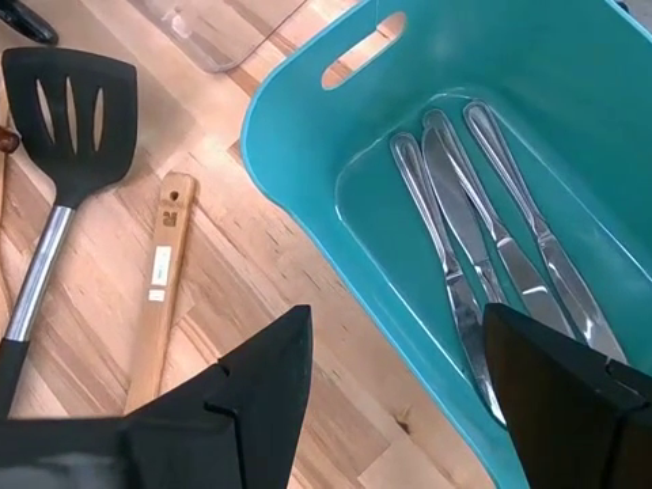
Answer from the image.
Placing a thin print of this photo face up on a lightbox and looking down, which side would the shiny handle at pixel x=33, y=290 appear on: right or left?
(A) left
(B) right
A
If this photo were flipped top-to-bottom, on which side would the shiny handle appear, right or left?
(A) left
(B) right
A
